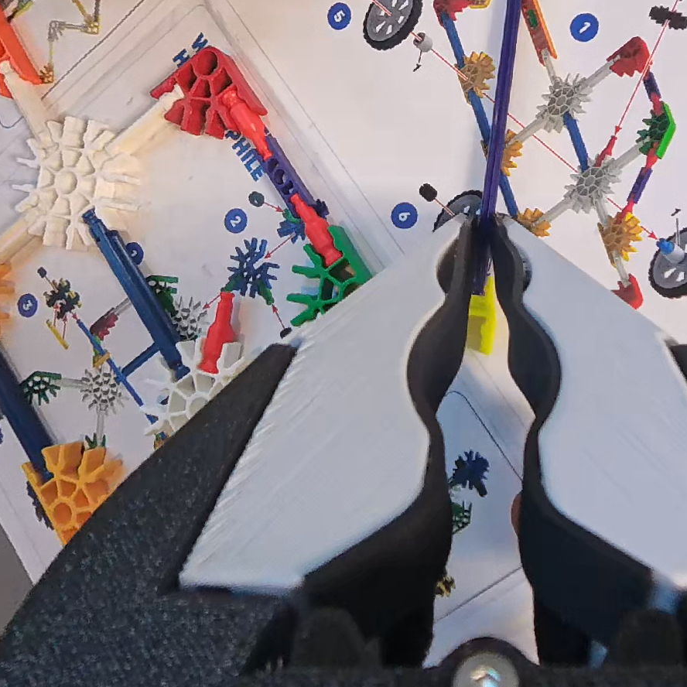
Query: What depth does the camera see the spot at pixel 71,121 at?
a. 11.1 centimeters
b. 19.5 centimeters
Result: b. 19.5 centimeters
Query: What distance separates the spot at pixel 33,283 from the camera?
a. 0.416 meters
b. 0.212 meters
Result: b. 0.212 meters
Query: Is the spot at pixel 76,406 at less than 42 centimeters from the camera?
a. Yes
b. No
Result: a. Yes
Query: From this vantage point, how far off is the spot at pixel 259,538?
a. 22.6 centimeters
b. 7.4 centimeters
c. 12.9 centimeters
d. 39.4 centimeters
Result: b. 7.4 centimeters
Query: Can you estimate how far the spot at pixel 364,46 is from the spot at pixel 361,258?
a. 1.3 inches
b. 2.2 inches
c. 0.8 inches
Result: b. 2.2 inches
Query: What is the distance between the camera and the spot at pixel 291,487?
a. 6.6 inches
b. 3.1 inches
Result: b. 3.1 inches
